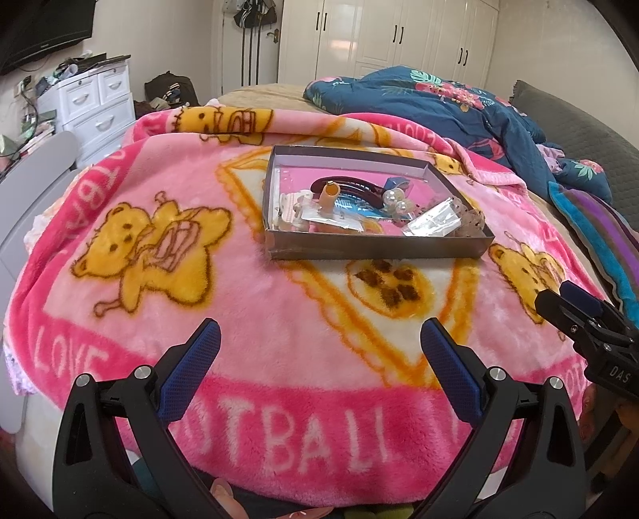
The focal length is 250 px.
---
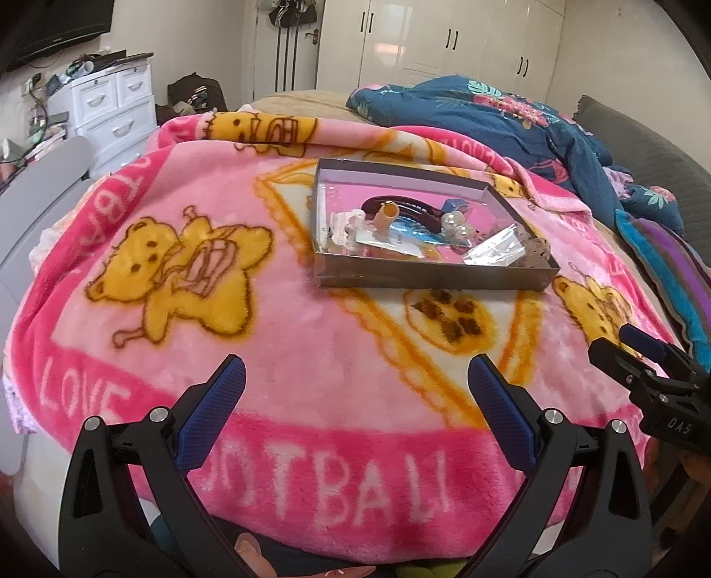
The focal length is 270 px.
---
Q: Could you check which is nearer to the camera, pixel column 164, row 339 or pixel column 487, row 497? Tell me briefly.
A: Pixel column 487, row 497, it seems.
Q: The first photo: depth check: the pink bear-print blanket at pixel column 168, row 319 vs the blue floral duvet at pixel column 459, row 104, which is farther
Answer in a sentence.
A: The blue floral duvet is the more distant one.
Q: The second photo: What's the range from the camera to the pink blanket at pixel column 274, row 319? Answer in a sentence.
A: It's roughly 21.8 cm from the lens.
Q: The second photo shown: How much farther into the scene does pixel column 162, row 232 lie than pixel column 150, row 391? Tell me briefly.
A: 11.9 cm behind.
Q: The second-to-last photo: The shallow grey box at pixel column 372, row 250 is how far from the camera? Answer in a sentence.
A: It's roughly 26.0 cm from the lens.
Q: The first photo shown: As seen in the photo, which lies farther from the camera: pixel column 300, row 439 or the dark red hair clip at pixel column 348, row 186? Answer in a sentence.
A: That's the dark red hair clip at pixel column 348, row 186.
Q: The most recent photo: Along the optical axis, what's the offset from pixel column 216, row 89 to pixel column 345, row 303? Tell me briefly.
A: Something like -128.6 cm.
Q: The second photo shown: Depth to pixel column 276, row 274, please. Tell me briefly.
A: Roughly 25.7 cm from the viewpoint.
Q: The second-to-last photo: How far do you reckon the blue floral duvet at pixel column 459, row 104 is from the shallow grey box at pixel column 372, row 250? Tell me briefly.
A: 61.9 cm or so.
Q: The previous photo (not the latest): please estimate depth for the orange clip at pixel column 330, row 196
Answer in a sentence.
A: It's 24.8 cm away.
